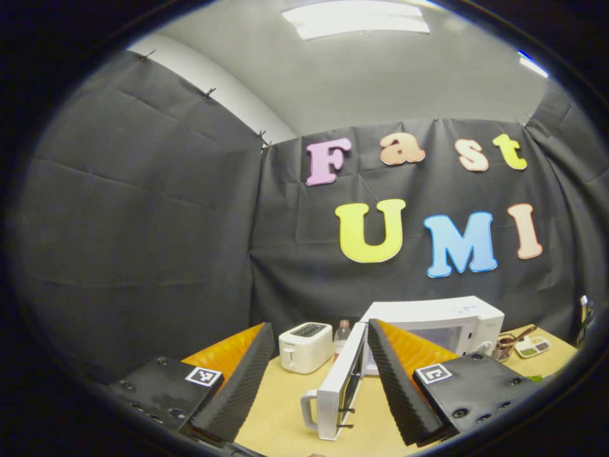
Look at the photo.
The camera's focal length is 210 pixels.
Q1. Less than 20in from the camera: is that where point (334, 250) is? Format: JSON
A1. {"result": false}

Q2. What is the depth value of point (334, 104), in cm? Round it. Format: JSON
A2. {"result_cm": 234}

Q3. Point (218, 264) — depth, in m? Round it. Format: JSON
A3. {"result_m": 0.95}

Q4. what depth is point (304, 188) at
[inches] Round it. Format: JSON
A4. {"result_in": 47}

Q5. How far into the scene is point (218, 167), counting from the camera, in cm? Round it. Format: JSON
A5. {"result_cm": 107}

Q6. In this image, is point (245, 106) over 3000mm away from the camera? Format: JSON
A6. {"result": false}

